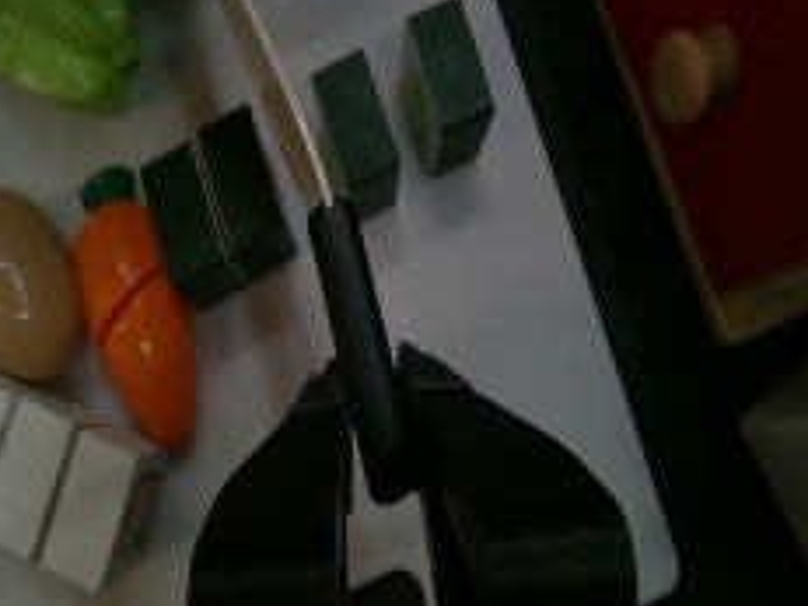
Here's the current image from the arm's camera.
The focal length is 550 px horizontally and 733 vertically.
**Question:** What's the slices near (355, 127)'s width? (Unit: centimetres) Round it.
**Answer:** Something like 2 cm.

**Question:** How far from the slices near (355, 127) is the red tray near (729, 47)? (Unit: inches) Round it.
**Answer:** About 5 in, straight-line.

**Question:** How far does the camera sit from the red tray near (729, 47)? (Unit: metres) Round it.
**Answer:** Its depth is about 0.19 m.

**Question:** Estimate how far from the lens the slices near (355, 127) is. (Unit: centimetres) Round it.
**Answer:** The depth is 21 cm.

